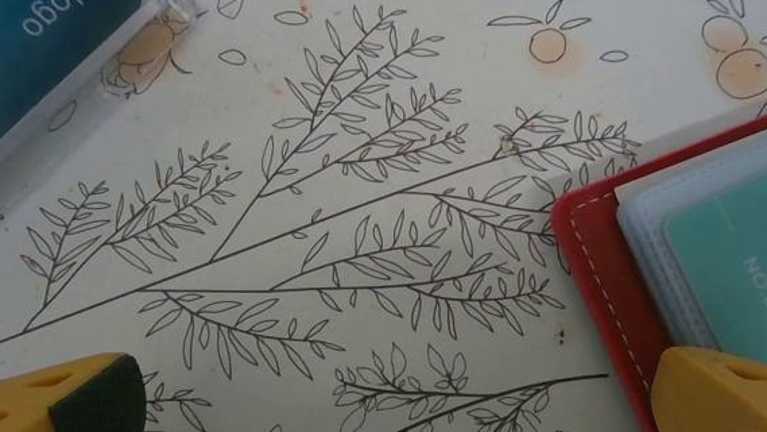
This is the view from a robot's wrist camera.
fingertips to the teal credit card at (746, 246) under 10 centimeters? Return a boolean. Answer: true
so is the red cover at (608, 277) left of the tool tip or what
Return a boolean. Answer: false
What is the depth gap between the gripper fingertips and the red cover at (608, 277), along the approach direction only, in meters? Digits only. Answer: 0.014
